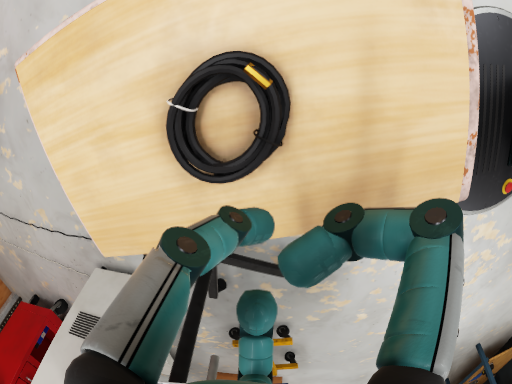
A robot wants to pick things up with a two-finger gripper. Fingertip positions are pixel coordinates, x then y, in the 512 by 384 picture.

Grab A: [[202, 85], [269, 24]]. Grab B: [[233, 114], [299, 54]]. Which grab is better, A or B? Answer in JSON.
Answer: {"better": "B", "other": "finger_hits_object"}

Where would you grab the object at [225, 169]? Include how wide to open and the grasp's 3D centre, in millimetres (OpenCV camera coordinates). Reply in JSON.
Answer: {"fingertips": [[178, 51], [224, 120]], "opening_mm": 67, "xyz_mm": [-42, -82, 188]}

